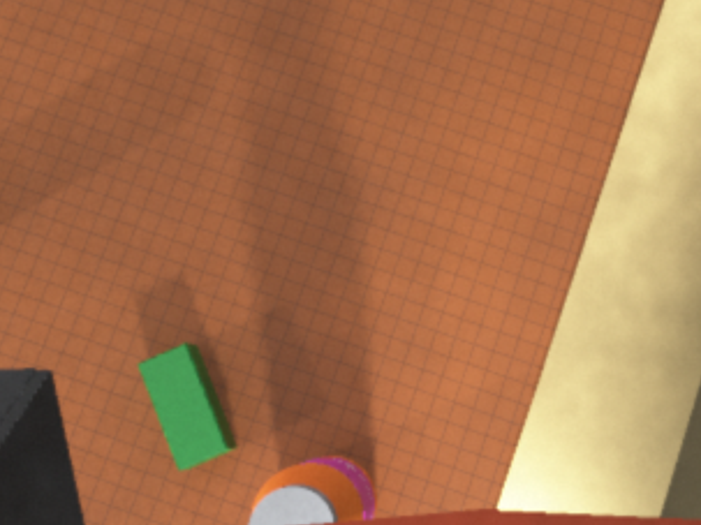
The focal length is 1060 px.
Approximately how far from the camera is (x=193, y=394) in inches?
19.26

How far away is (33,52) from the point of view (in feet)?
1.785

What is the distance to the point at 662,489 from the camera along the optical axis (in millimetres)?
1139

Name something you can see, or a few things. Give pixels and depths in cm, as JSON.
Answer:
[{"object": "block", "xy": [186, 405], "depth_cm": 48.9}, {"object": "bottle", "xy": [315, 496], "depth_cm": 38.0}]

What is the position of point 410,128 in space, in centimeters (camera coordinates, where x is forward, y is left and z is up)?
(52.0, -3.0, 6.6)

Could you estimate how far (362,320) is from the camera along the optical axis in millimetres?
509

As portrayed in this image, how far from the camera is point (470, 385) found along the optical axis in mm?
500

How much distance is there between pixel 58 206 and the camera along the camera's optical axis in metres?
0.532

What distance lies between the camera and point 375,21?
1.739 feet

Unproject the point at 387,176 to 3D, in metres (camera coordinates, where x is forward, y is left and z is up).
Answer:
(0.518, -0.018, 0.042)

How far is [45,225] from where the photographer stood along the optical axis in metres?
0.531
